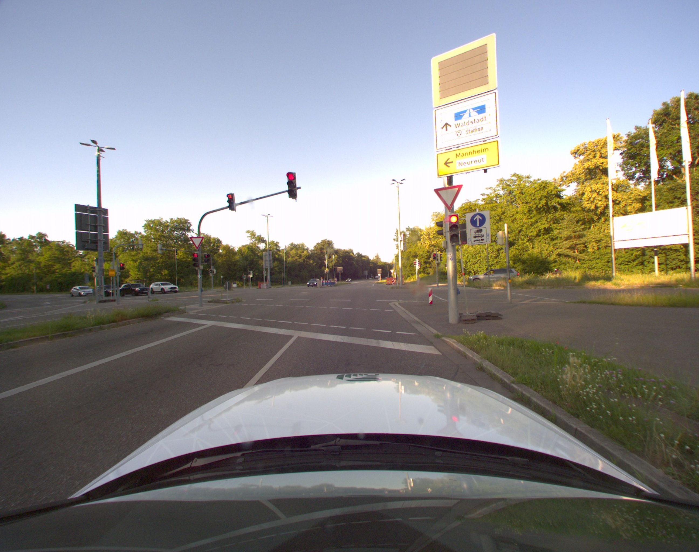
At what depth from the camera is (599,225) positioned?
117ft

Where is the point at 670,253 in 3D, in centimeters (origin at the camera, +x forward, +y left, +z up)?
(2973, -3587, 232)

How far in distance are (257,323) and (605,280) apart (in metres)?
21.0

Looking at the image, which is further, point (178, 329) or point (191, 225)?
point (191, 225)

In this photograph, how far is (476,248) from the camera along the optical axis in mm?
43569

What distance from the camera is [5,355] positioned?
5474mm

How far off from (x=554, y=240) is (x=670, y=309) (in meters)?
41.1

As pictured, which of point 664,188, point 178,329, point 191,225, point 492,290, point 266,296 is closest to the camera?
point 178,329

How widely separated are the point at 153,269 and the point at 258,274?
26471mm

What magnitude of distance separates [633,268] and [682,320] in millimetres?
37202

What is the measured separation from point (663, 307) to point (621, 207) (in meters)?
36.0

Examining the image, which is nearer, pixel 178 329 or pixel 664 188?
pixel 178 329

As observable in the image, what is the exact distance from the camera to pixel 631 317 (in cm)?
697

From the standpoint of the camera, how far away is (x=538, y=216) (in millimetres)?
43971

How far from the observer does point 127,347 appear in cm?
597

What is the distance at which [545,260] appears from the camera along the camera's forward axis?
120 feet

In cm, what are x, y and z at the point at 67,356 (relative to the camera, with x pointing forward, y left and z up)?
(538, 591, -166)

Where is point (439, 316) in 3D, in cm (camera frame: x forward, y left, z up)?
(886, -290, -141)

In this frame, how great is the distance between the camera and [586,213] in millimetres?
40437

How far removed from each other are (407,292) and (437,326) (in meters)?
12.7

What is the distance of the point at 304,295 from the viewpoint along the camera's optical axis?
66.7 ft

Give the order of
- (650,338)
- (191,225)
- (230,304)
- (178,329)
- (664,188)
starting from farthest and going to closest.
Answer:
1. (191,225)
2. (664,188)
3. (230,304)
4. (178,329)
5. (650,338)

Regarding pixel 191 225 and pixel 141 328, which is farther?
pixel 191 225
